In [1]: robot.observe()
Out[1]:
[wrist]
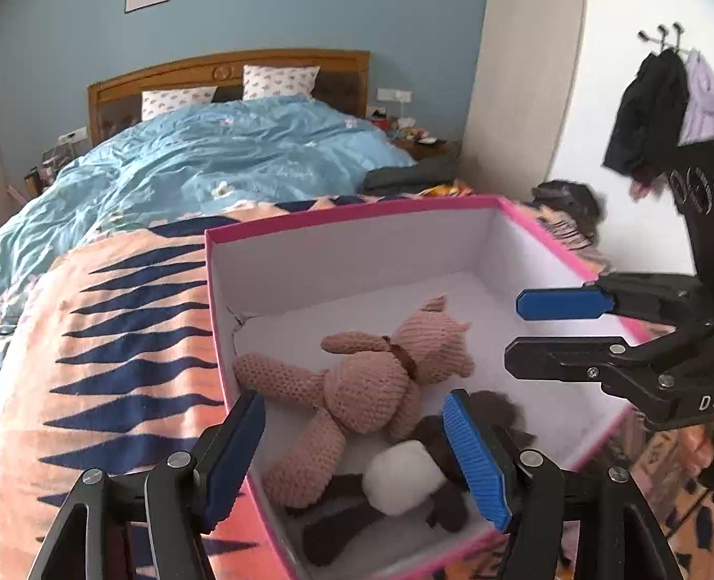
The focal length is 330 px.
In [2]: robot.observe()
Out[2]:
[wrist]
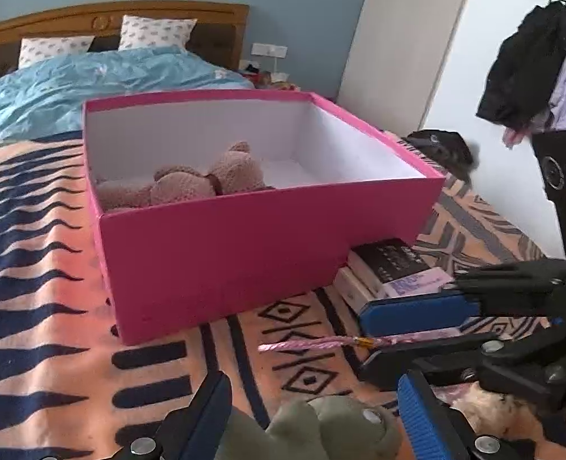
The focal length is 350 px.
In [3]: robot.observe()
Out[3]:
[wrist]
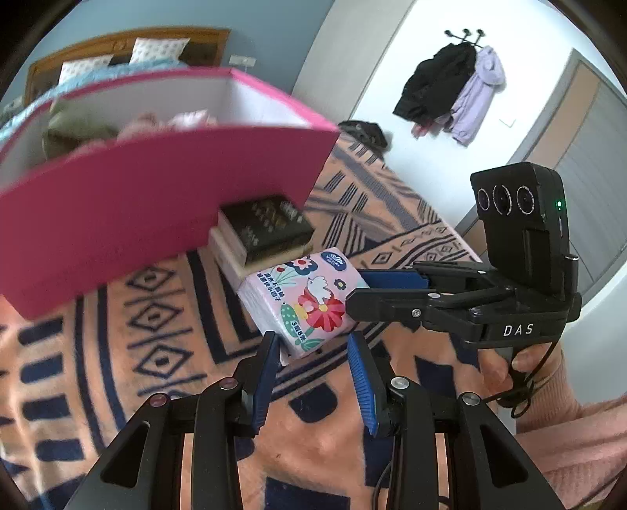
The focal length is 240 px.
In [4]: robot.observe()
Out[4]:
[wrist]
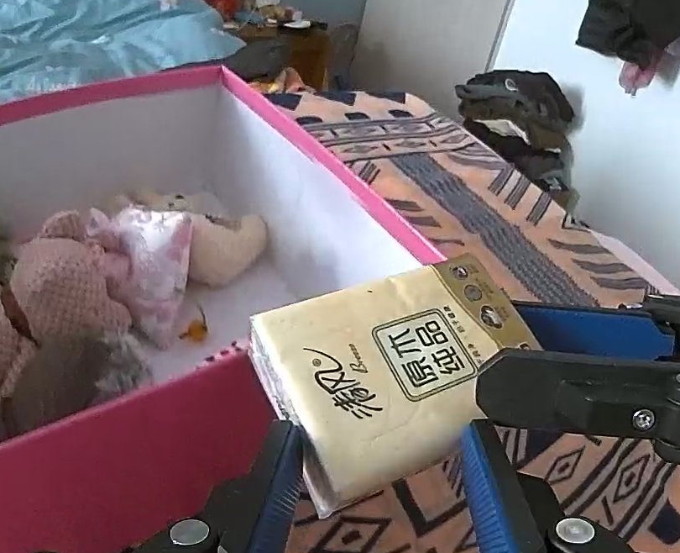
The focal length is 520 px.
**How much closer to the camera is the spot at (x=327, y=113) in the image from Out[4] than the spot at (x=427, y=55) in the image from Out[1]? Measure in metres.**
1.183 m.

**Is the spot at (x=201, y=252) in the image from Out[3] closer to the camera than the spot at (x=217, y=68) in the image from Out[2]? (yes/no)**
Yes.

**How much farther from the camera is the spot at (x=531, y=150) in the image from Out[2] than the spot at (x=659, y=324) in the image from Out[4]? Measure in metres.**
1.169 m.

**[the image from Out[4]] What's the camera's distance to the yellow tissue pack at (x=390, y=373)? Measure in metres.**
Approx. 0.126 m.

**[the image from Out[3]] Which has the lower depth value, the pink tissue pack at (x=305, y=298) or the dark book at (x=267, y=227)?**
The pink tissue pack.

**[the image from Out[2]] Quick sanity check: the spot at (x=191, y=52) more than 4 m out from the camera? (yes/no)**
No.

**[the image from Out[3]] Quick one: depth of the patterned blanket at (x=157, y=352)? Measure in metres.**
Approx. 0.126 m.

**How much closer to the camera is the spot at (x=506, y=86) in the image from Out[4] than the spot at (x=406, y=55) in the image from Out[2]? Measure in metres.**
0.429 m.

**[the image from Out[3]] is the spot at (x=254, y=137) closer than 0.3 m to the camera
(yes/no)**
Yes.

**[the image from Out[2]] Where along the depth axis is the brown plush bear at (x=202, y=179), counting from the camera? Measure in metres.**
Approx. 0.320 m.

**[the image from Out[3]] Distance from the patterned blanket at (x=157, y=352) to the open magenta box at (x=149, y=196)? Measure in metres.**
Approx. 0.098 m.

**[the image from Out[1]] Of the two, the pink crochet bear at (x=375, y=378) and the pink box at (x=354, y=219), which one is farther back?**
The pink box.

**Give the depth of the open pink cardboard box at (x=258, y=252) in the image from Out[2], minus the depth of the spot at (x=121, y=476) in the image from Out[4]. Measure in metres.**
0.076 m.

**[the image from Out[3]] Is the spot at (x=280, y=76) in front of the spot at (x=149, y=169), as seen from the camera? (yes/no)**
No.

